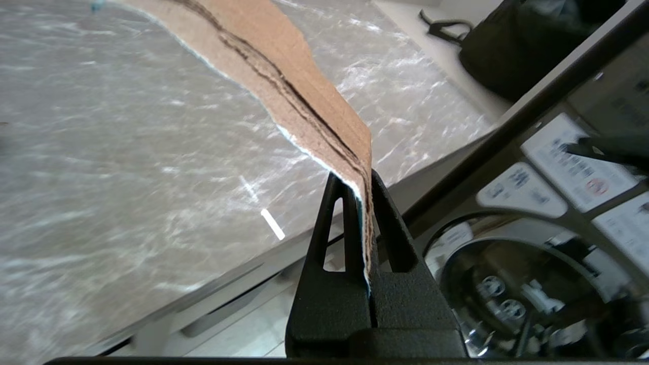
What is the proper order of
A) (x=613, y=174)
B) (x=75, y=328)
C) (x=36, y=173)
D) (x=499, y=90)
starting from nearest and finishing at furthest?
(x=75, y=328) → (x=36, y=173) → (x=613, y=174) → (x=499, y=90)

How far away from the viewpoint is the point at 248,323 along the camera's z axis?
1137mm

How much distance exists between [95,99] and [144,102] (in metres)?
0.048

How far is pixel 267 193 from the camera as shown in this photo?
14.82 inches

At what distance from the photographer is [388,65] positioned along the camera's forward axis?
0.707 metres

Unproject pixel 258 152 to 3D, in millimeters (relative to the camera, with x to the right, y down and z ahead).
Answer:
(-77, -44, 409)

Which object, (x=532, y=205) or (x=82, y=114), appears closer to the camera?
(x=82, y=114)

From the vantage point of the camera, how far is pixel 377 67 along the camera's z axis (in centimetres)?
68.2

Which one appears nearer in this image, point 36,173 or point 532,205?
point 36,173

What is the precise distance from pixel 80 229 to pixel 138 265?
0.057 metres

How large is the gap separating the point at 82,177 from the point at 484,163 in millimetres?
828

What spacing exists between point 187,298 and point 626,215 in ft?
2.582

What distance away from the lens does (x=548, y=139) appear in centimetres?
70.5

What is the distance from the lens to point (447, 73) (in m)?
0.823

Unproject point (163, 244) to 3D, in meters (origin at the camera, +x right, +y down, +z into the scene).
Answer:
(-0.141, 0.051, 0.296)

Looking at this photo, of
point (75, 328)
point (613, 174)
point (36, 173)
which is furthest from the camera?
point (613, 174)

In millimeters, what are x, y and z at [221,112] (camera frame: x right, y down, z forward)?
(-128, -97, 424)

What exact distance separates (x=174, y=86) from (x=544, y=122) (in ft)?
2.386

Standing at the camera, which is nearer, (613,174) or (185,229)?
(185,229)

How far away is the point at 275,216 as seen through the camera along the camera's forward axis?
0.362 metres

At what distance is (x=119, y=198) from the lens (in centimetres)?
30.5

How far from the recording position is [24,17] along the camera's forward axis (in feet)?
1.275

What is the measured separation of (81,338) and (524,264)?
0.916 metres
